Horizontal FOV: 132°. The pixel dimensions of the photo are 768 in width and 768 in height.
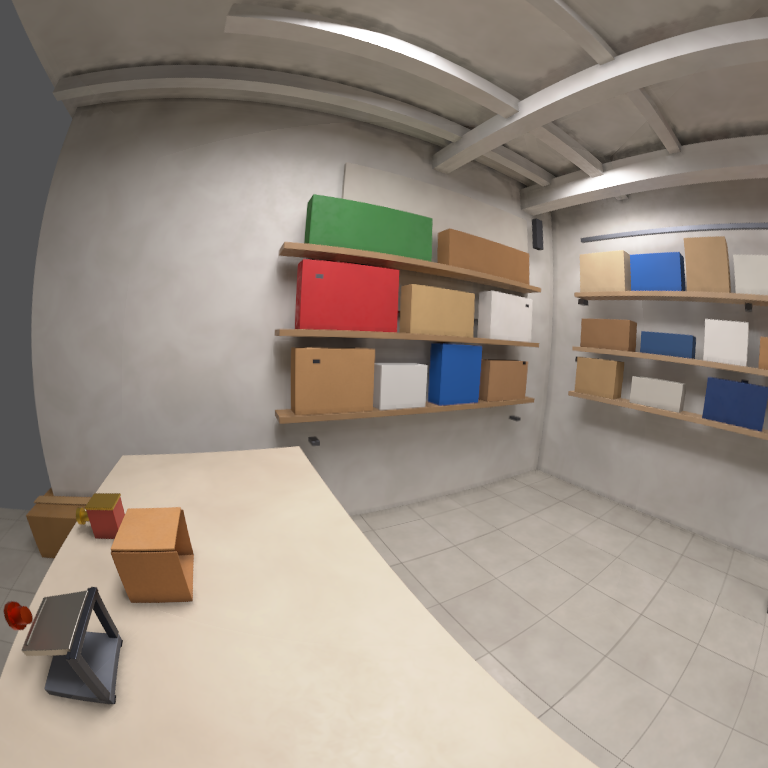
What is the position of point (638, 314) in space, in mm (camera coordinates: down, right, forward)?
(-608, 2228, 2291)

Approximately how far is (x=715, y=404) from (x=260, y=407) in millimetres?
3101

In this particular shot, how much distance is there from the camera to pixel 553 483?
3.013 metres

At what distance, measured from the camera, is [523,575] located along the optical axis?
168.7 cm

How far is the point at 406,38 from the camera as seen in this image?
1.104 metres

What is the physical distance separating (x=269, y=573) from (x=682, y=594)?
2.303 m

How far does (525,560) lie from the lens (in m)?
1.836

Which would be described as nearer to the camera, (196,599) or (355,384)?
(196,599)

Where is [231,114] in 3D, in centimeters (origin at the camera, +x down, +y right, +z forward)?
(-183.0, -103.6, 158.0)

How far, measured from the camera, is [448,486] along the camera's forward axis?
283.3 cm

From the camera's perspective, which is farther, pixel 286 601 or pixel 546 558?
pixel 546 558

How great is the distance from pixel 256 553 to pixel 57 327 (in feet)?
6.372

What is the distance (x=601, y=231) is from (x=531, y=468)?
8.507ft

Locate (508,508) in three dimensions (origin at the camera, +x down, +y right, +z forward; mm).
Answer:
(1054, 1054, 2562)

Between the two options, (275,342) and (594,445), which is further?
(594,445)

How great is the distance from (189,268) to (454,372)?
6.286 feet

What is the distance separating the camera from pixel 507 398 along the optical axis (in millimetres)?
2680

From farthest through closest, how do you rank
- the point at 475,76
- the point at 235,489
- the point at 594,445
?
the point at 594,445 > the point at 475,76 > the point at 235,489

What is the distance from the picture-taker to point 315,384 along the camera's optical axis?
1.935 metres

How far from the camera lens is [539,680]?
3.012 ft

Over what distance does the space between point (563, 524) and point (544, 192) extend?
291.1 centimetres

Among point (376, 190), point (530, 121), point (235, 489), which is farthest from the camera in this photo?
point (376, 190)

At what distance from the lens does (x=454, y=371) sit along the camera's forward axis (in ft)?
7.807
